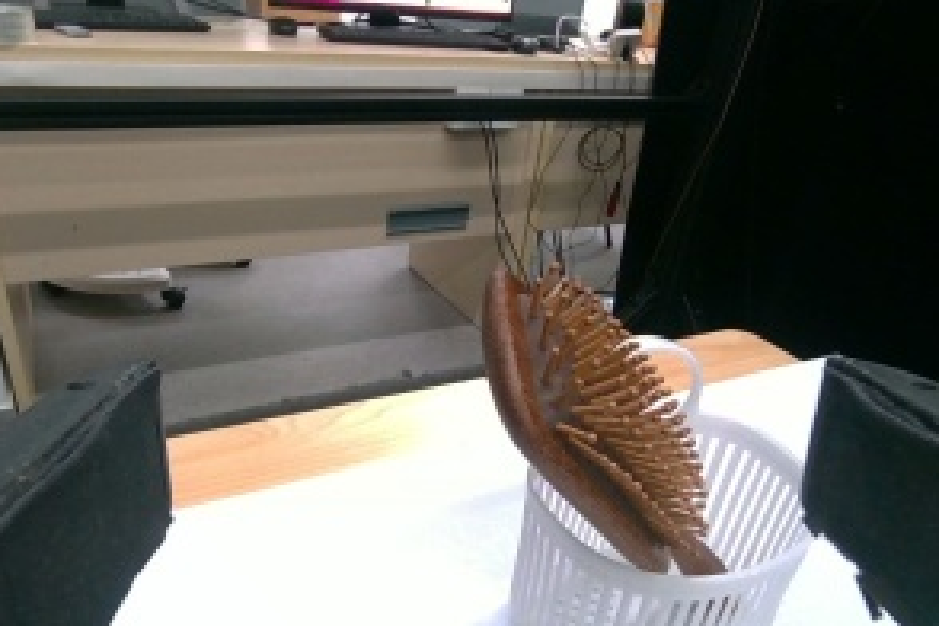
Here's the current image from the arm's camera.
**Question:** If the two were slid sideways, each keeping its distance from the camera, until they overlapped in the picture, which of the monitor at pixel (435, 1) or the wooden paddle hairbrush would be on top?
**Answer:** the wooden paddle hairbrush

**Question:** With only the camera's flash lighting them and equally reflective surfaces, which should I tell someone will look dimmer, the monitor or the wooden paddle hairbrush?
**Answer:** the monitor

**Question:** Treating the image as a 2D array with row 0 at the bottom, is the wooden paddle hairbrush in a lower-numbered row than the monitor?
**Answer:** yes

